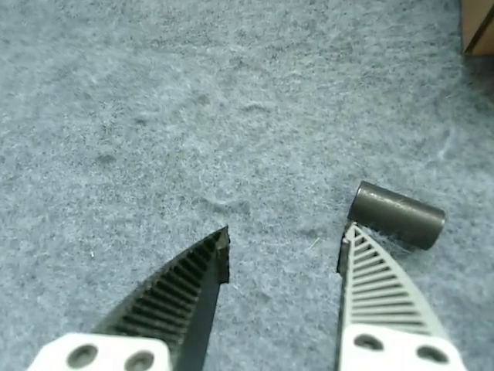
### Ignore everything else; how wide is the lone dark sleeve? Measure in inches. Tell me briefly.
My estimate is 0.7 in.

